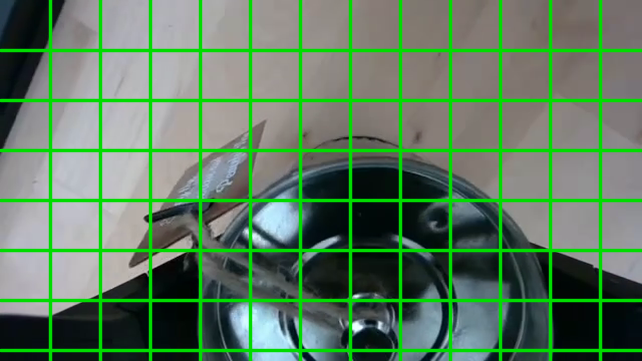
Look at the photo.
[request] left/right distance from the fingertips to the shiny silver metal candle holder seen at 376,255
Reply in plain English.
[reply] I'd say 0.2 cm to the right.
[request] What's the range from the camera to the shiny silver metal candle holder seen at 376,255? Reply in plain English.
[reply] Maybe 7.5 cm.
